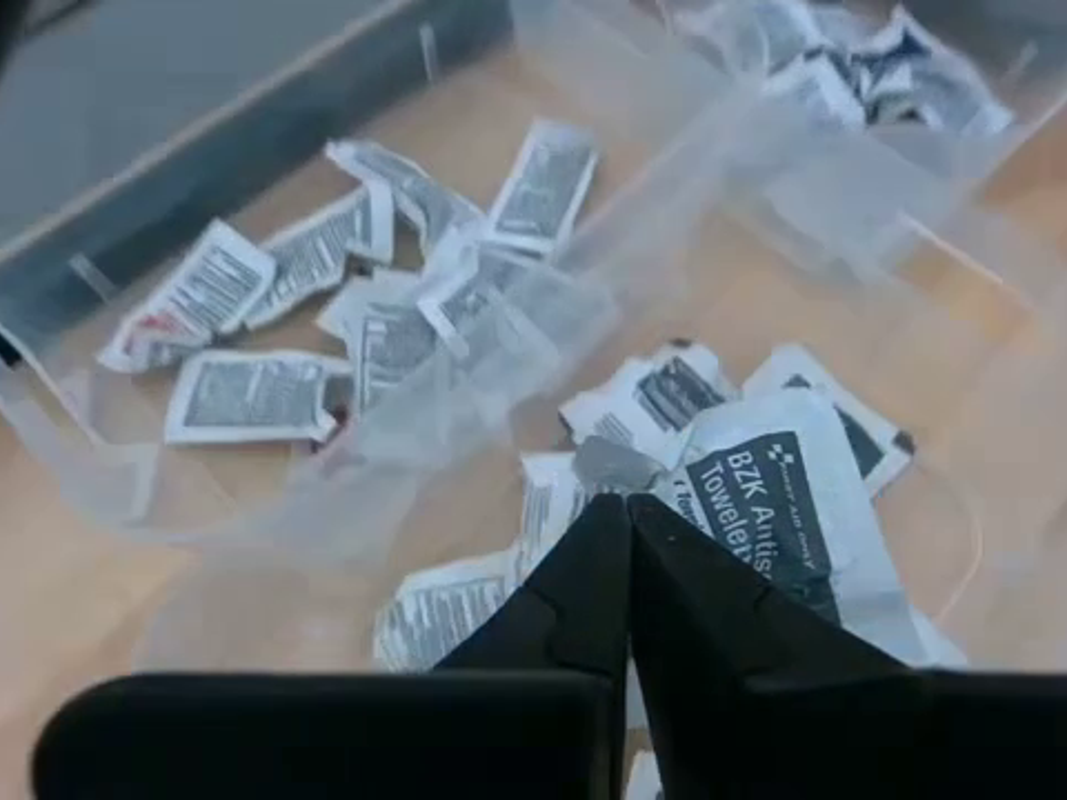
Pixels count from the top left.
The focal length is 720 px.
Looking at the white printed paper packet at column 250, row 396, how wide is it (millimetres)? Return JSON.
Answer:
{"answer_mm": 28}
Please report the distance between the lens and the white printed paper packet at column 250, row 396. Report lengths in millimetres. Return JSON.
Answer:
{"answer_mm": 221}
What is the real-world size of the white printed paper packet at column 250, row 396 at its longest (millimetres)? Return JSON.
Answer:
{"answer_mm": 49}
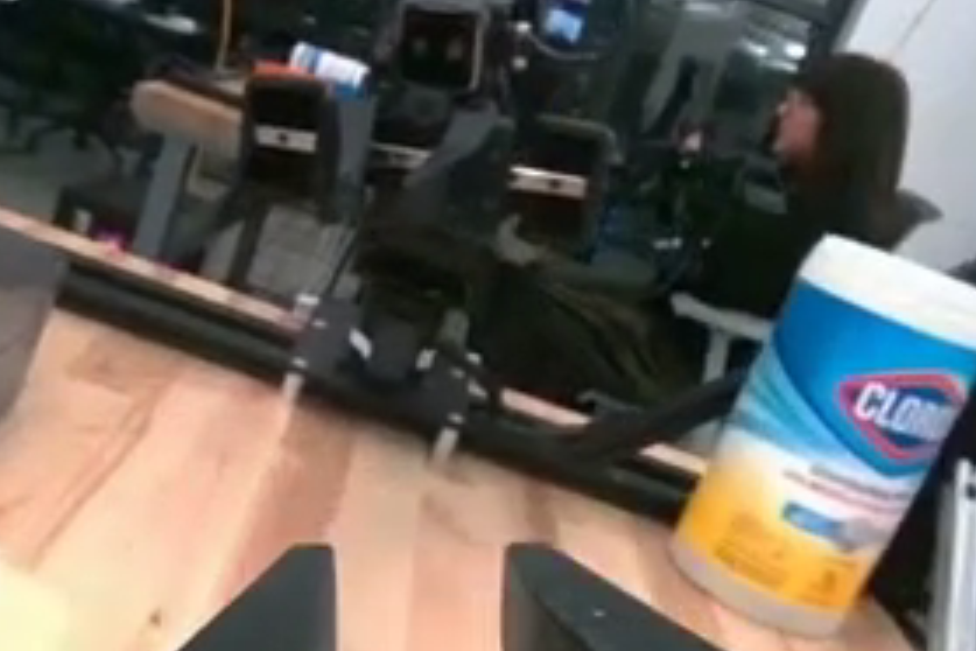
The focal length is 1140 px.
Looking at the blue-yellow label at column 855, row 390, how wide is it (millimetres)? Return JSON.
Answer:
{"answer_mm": 103}
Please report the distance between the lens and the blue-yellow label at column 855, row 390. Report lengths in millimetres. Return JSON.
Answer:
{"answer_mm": 605}
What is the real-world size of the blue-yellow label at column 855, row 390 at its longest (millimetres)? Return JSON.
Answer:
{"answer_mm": 163}
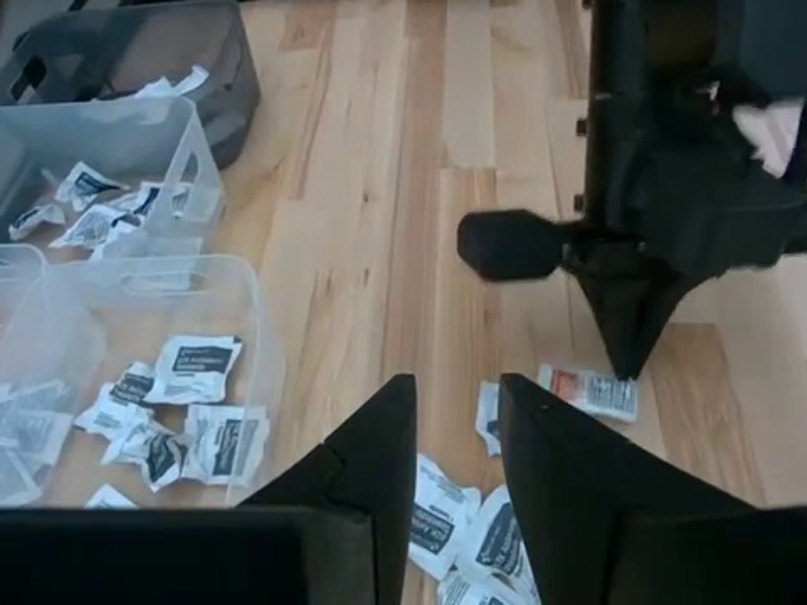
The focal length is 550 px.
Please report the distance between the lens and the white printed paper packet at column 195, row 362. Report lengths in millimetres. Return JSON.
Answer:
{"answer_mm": 357}
